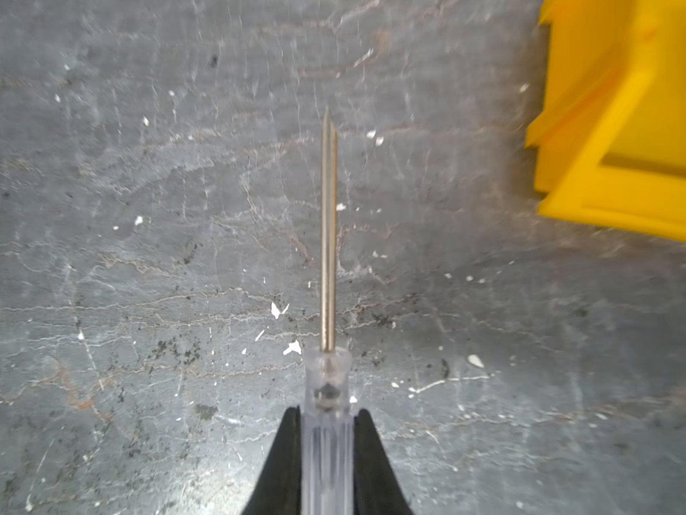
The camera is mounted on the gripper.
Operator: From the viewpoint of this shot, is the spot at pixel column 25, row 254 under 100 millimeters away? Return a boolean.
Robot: False
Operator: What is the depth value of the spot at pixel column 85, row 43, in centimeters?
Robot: 21.0 centimeters.
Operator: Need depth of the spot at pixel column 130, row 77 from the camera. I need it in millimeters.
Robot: 206 millimeters.
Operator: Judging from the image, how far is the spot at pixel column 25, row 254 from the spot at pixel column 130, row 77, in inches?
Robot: 5.3 inches.
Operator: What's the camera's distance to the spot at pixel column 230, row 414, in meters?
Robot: 0.174 meters.
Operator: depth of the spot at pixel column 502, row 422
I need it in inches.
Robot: 6.8 inches.
